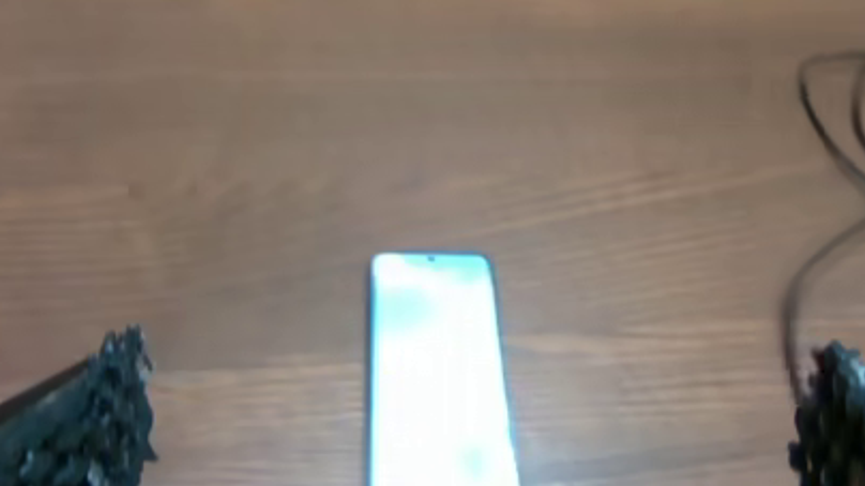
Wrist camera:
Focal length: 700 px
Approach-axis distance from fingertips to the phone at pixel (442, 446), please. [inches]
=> About 7.3 in
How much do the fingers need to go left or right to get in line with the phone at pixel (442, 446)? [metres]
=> Left: 0.022 m
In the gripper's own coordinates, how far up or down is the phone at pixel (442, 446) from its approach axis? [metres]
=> Down: 0.232 m
